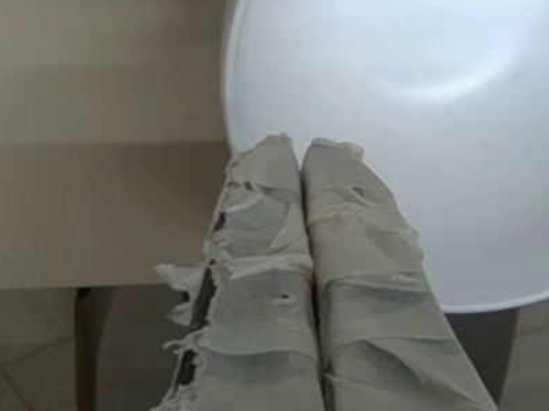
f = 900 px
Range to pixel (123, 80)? Around 8.9 inches
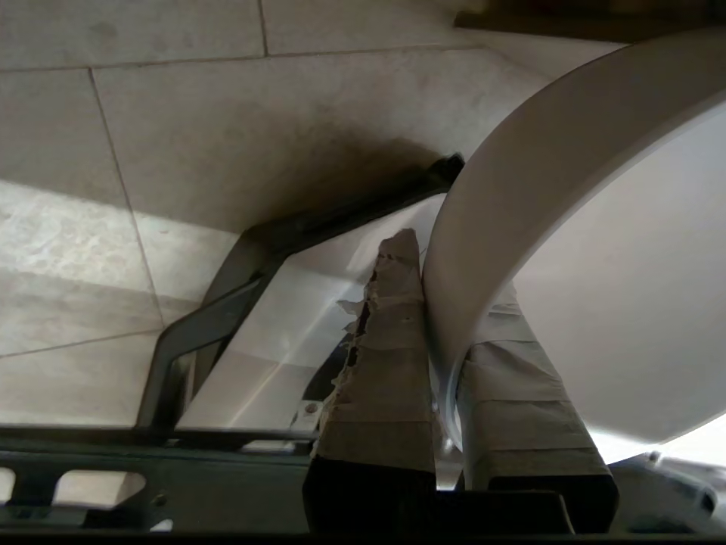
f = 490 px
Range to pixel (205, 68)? Around 21.4 inches
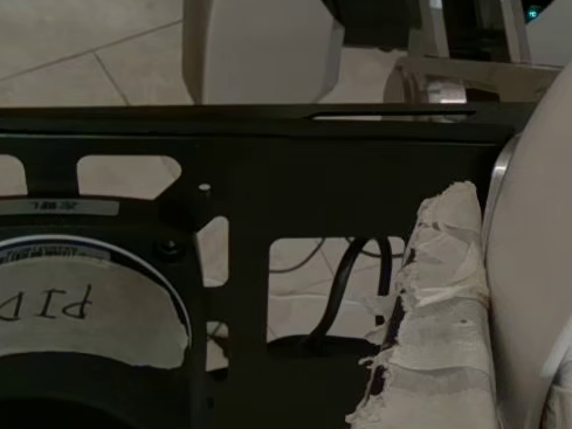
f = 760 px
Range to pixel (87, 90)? Around 50.1 inches
